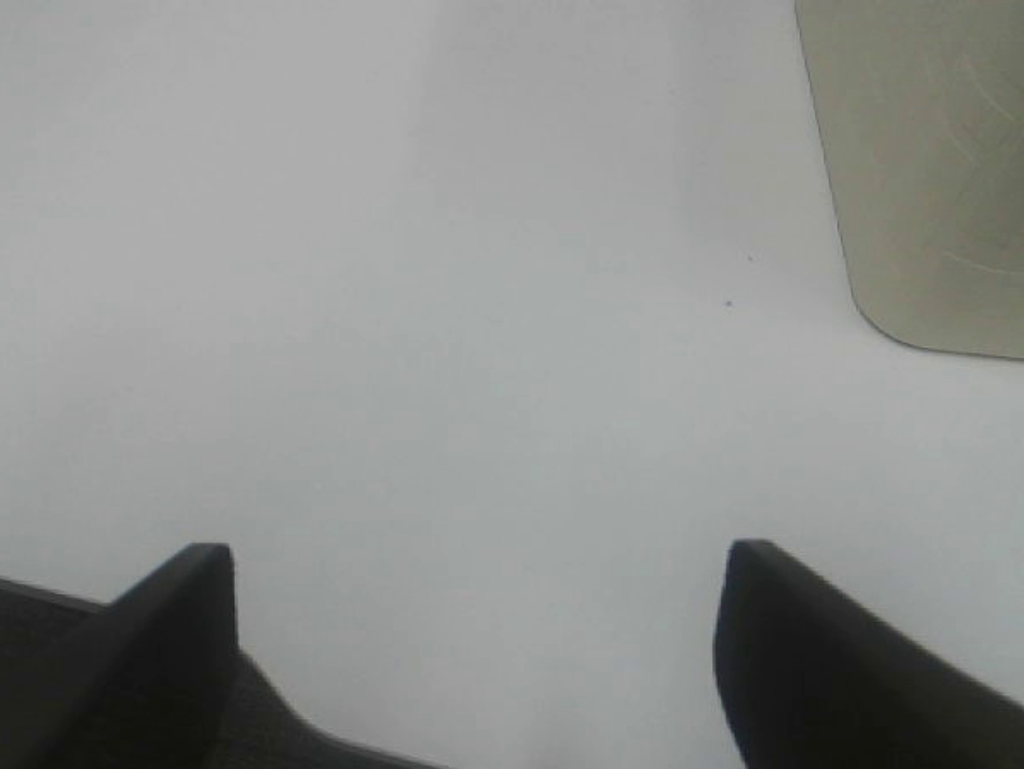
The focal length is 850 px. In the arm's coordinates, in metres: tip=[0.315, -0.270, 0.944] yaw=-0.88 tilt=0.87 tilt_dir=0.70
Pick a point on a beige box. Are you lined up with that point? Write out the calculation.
Beige box: pixel (930, 172)
Spot straight below the gripper: (467, 756)
Offset right in the image ≈ 0.191 m
Offset up in the image ≈ 0.218 m
Image right, in the arm's axes = (cos(yaw), sin(yaw)) = (cos(-0.88), sin(-0.88)) = (0.637, -0.771)
Image up, in the arm's axes = (-sin(yaw), cos(yaw)) = (0.771, 0.637)
Move = offset right × image right + offset up × image up = 0.191 × (0.637, -0.771) + 0.218 × (0.771, 0.637) = (0.290, -0.008) m
Goal = tip + move = (0.315, -0.270) + (0.290, -0.008) = (0.605, -0.278) m
Distance to move = √(0.290² + (-0.008)²) = 0.290 m
Lined up (within 0.02 m)? 0.290 ≥ 0.02, so no
